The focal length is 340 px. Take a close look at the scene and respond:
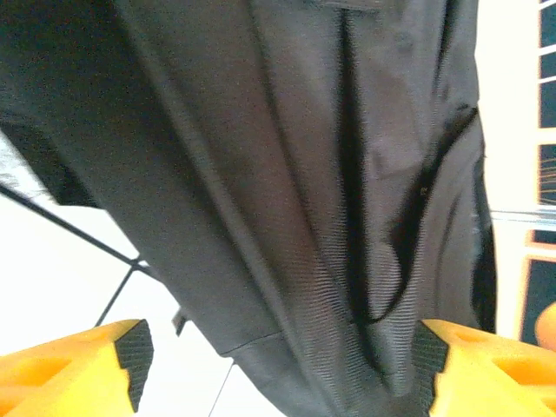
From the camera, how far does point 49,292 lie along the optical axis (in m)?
0.140

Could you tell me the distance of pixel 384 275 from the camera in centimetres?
12.8

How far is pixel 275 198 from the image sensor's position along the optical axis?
8.8 centimetres

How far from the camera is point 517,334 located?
70.5cm

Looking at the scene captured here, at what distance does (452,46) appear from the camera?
183 mm

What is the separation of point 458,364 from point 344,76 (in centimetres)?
8.3

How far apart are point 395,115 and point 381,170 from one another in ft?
0.072

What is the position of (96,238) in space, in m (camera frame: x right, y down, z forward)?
(-0.080, 0.013, 0.153)

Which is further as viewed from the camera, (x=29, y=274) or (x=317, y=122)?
(x=29, y=274)

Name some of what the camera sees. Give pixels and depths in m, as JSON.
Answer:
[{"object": "bag", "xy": [287, 174], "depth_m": 0.091}]

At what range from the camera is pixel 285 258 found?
0.094 m

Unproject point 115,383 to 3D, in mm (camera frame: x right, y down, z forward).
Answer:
(-36, 38, 76)

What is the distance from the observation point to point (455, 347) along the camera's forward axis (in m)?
0.074

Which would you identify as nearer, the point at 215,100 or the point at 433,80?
the point at 215,100

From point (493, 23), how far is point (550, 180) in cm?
39.4

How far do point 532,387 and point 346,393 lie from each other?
0.076 metres

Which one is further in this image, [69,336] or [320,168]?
[320,168]

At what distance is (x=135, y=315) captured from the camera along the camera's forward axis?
0.170m
